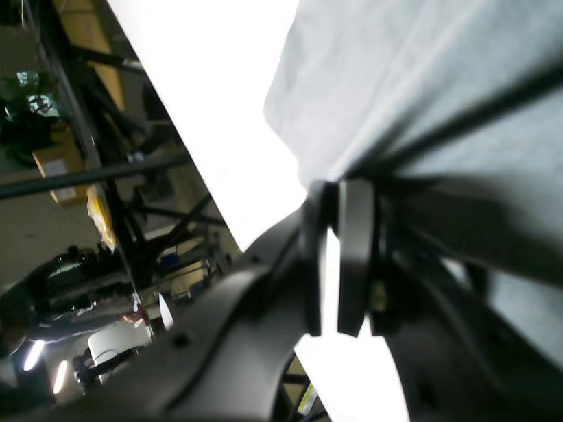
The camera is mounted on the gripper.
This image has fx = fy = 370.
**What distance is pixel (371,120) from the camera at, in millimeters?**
About 186 mm.

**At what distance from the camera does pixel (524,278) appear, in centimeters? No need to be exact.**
About 13 cm.

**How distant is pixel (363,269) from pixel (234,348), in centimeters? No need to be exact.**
About 4 cm.

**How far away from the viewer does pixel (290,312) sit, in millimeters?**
About 92 mm.

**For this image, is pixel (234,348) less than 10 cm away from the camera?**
Yes.

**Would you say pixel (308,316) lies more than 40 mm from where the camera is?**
Yes.

